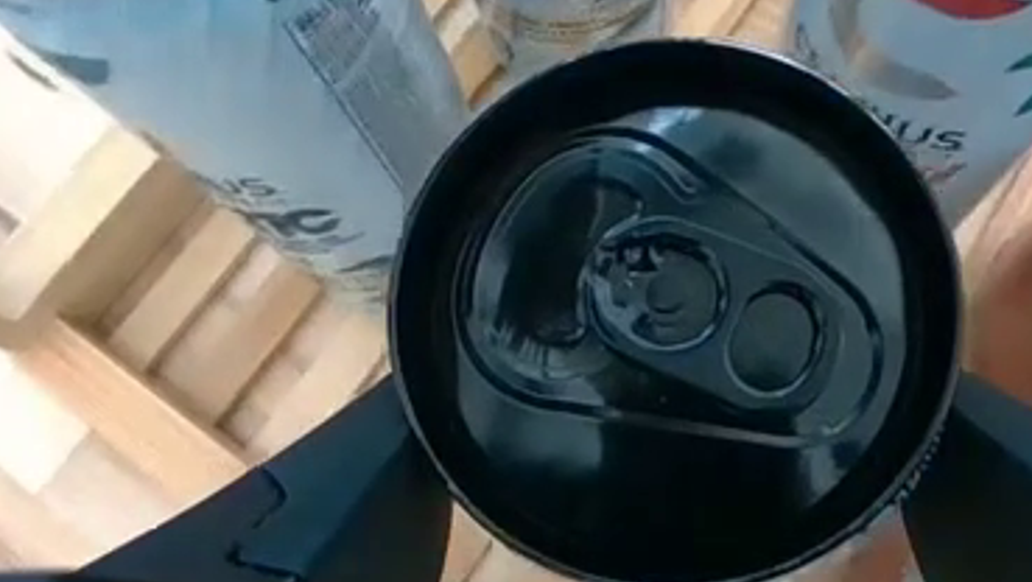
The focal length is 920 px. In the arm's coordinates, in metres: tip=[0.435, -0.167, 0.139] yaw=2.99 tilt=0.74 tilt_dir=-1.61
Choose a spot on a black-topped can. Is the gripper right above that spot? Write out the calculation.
Black-topped can: at (675, 292)
Where the gripper would land: (683, 388)
Gap right in the image: about 0.000 m
Gap up in the image: about 0.005 m
Image right, in the arm's axes = (cos(yaw), sin(yaw)) = (cos(2.99), sin(2.99)) = (-0.989, 0.151)
Image up, in the arm's axes = (-sin(yaw), cos(yaw)) = (-0.151, -0.989)
Move = gap right * image right + gap up * image up = 0.000 * (-0.989, 0.151) + 0.005 * (-0.151, -0.989) = (-0.001, -0.005) m
Target = tip + move = (0.435, -0.167) + (-0.001, -0.005) = (0.434, -0.172) m
Distance to move = sqrt((-0.001)^2 + (-0.005)^2) = 0.005 m
Lined up (within 0.02 m)? 0.005 < 0.02, so yes
